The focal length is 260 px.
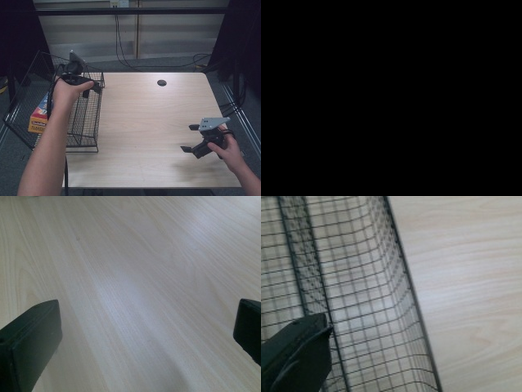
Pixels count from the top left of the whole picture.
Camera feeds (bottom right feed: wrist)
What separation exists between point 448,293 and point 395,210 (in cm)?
12.4

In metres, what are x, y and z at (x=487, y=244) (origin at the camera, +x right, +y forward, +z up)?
(0.129, 0.336, 0.066)

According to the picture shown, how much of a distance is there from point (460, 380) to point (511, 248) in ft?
0.631

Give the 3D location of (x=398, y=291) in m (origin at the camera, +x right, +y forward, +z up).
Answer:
(0.009, 0.307, 0.003)

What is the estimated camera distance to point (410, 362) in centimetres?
28.8

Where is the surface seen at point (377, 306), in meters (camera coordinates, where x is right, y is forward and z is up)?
(-0.015, 0.299, -0.015)

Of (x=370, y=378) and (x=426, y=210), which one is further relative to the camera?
(x=426, y=210)

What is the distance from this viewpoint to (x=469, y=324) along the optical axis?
307 mm

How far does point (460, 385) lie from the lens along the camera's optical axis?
28.8 centimetres

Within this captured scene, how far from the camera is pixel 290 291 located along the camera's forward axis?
291 millimetres

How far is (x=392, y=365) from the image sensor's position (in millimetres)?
285

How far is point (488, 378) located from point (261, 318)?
0.866 feet

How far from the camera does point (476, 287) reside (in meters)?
0.320

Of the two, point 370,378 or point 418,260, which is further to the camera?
point 418,260

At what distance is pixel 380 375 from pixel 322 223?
0.619 feet

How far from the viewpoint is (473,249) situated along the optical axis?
33.2cm

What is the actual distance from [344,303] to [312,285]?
0.041 metres

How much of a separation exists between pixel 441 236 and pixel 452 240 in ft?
0.054

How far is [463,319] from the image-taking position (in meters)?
0.308

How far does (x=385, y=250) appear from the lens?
1.034 feet

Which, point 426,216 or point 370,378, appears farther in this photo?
point 426,216
